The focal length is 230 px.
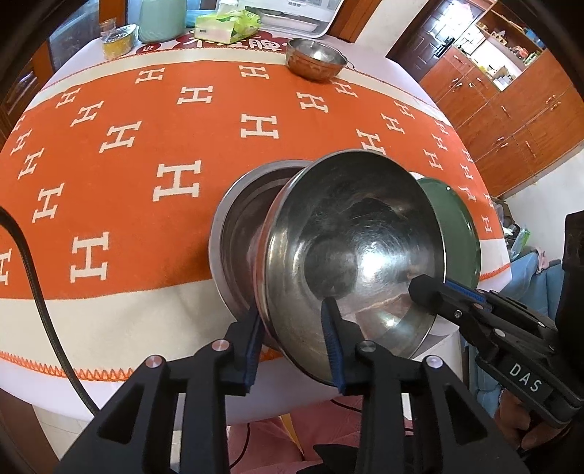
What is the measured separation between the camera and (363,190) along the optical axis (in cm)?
13.6

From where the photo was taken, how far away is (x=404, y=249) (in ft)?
0.485

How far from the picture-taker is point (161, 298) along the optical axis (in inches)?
6.15

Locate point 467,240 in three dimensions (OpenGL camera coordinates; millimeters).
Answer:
(256, 10, -252)

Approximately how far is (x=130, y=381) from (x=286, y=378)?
5.64 inches

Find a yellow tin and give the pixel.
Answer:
(116, 42)

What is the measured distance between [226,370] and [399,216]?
5.52 inches

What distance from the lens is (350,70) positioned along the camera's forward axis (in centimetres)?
39.0

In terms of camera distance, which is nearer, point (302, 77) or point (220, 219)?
point (220, 219)

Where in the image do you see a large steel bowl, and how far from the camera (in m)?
(350,248), 0.152 m

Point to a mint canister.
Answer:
(157,18)

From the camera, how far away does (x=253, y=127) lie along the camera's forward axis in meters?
0.238

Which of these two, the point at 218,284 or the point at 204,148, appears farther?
the point at 204,148

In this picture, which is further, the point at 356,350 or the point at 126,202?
the point at 126,202

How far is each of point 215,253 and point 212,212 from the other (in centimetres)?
7.2

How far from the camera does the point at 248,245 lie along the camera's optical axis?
0.499ft

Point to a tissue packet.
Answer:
[226, 26]

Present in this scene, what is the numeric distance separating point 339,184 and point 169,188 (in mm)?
156

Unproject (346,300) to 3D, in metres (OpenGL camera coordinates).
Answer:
(0.038, -0.036, -0.148)

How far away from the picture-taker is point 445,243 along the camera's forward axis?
0.804 feet

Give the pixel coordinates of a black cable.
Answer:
(36, 291)

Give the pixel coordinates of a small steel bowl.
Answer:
(315, 58)

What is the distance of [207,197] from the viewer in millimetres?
195
